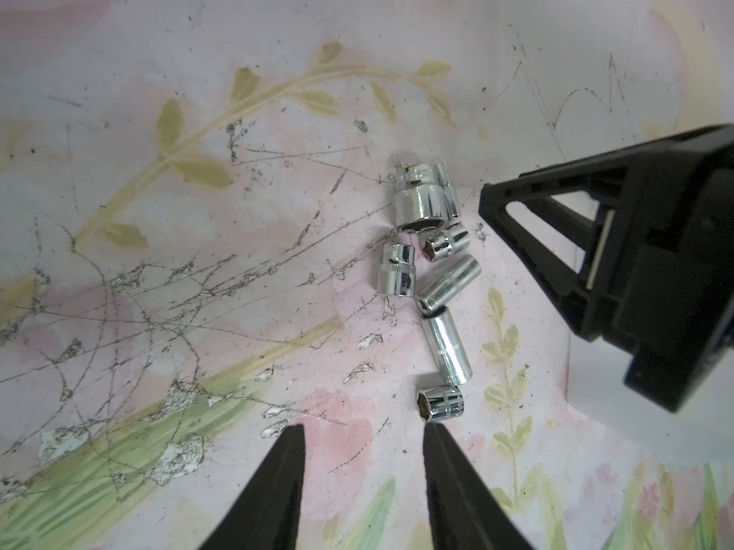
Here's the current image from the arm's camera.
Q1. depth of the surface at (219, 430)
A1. Close to 17.0 cm.

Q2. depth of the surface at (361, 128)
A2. Close to 19.7 cm.

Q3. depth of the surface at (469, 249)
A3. Close to 22.6 cm.

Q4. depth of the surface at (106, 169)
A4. Close to 15.1 cm.

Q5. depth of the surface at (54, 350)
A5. Close to 14.5 cm.

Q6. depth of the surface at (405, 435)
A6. Close to 20.8 cm.

